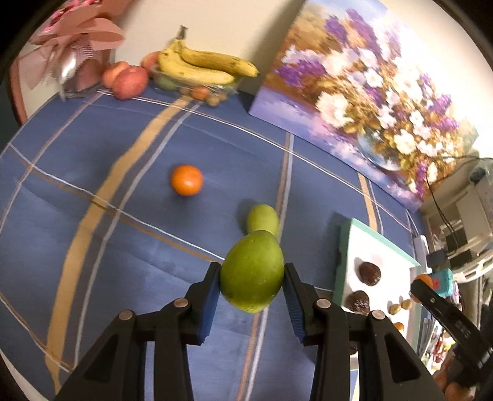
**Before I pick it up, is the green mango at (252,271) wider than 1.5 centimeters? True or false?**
true

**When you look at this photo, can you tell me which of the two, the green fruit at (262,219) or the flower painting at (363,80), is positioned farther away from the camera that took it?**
flower painting

